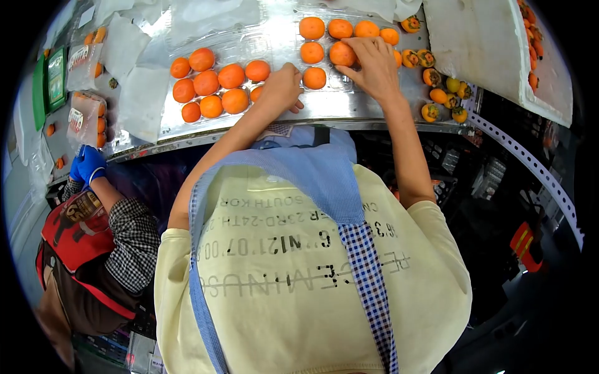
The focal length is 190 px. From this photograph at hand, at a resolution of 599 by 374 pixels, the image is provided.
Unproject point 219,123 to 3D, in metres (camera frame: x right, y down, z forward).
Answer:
(-0.169, -0.137, 0.385)

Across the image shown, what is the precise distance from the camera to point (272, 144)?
0.303 meters

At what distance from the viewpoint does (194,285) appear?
14.6 centimetres

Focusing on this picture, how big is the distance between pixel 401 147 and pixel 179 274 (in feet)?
1.211

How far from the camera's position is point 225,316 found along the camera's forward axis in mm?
117

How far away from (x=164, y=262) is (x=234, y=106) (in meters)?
0.293

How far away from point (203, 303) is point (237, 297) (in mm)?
41

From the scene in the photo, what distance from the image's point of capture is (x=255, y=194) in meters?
0.191

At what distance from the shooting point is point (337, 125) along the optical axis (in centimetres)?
39.0

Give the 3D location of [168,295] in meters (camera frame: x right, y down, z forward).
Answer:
(-0.134, 0.115, 0.142)

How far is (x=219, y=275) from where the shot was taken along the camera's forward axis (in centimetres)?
13.5

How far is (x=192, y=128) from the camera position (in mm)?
383

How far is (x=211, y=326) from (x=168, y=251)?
5.19 inches

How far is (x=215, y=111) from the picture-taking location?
34.0 centimetres

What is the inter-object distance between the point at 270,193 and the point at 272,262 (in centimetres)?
7.2

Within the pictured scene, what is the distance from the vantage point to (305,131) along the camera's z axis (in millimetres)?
329

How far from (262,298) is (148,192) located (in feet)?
1.678

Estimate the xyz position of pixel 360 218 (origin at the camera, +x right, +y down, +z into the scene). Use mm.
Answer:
(56, 29, 162)
